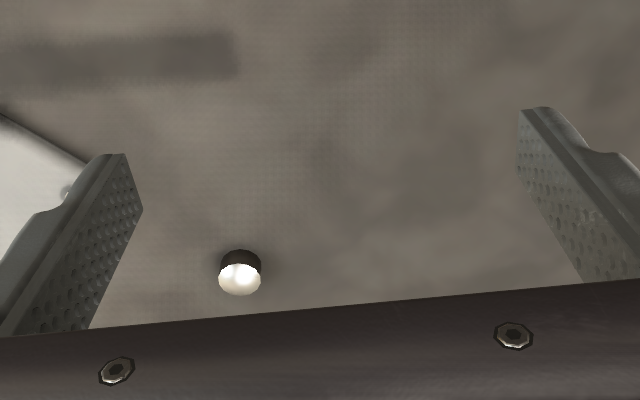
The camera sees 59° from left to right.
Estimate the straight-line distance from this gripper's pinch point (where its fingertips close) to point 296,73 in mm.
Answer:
94

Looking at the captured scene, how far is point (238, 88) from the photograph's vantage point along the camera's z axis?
9.78 inches

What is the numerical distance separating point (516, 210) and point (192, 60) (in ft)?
0.579

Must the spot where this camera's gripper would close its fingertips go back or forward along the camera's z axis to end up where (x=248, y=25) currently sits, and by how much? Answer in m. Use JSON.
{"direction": "forward", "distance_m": 0.070}

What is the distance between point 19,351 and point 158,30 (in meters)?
0.182

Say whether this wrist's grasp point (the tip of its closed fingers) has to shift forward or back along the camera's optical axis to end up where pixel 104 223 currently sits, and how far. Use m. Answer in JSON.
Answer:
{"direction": "back", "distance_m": 0.021}

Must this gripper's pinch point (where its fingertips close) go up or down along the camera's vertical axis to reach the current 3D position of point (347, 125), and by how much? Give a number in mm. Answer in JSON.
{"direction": "up", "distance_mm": 23}

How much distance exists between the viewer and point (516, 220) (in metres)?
0.294

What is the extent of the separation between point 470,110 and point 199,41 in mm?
125

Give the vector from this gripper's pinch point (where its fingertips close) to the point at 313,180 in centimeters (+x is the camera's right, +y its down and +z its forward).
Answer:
(-0.4, 0.2, 11.2)

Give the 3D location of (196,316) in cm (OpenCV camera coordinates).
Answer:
(-7.0, 6.6, 32.0)

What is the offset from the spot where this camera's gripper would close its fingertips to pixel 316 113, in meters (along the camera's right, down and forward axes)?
(-0.002, -0.028, 0.093)

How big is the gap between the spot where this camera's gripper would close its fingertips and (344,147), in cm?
10.5

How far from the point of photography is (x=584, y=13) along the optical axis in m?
0.238

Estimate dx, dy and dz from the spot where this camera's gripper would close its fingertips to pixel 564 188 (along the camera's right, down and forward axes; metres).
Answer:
(0.055, 0.008, -0.035)

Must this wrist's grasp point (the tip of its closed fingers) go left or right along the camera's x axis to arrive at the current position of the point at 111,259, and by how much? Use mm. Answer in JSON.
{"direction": "left", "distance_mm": 54}

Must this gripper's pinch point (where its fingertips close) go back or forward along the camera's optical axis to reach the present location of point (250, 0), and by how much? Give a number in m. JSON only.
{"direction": "forward", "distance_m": 0.065}

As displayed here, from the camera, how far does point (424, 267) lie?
309mm

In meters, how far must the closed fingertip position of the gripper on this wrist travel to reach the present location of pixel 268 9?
0.097

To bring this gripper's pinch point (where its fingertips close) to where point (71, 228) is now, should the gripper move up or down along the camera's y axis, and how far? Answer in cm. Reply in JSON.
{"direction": "down", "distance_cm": 1.8}
